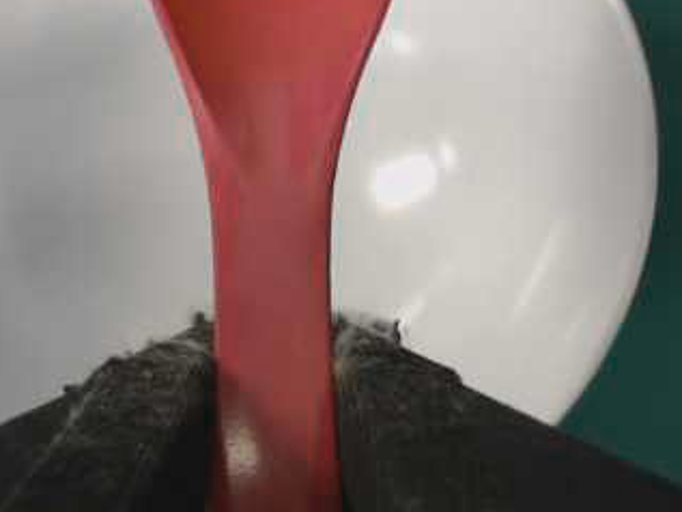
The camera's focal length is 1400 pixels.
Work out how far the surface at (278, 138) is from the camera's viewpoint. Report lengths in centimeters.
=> 16.1
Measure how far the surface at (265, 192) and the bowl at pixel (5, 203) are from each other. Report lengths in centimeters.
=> 15.0
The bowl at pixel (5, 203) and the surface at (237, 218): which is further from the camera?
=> bowl at pixel (5, 203)
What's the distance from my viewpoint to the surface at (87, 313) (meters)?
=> 0.301
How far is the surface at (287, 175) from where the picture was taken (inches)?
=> 6.3
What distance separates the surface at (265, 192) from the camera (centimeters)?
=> 15.9
